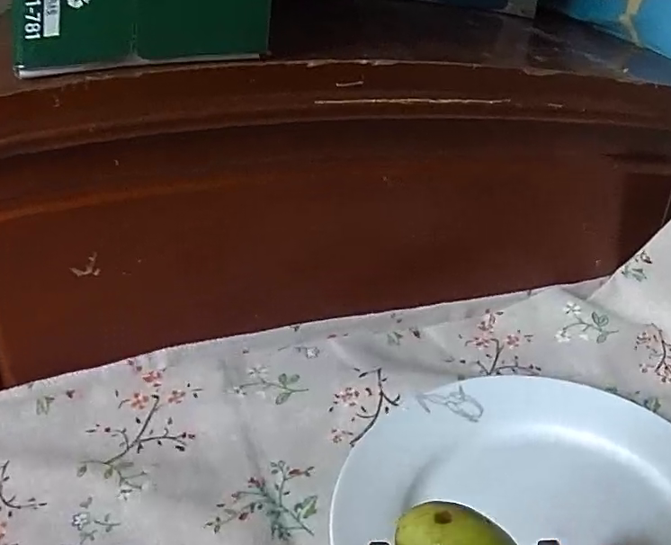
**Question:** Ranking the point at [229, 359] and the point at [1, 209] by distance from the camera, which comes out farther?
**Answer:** The point at [229, 359]

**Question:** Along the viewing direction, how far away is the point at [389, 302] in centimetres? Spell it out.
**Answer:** Forty centimetres

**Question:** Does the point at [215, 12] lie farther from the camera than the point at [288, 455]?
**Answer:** No

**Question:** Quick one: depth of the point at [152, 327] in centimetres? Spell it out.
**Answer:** Thirty-five centimetres

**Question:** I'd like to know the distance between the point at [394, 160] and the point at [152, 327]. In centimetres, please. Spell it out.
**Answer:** Fifteen centimetres

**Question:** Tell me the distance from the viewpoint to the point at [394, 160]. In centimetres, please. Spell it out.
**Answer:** Thirty-five centimetres

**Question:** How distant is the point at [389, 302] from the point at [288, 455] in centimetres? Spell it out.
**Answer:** Twelve centimetres

